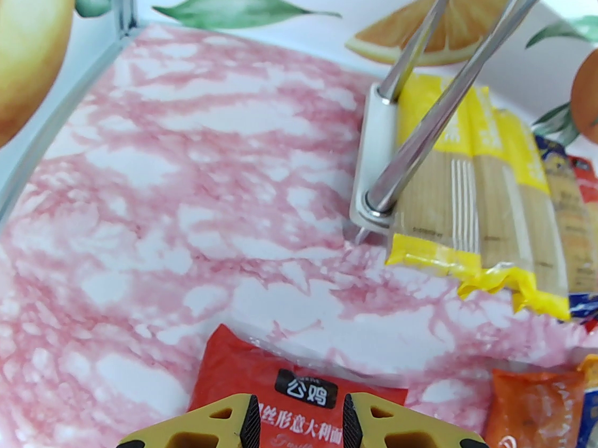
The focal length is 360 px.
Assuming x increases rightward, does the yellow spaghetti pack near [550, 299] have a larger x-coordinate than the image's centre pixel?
yes
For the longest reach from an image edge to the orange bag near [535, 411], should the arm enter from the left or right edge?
left
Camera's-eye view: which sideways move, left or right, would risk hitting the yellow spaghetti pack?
right
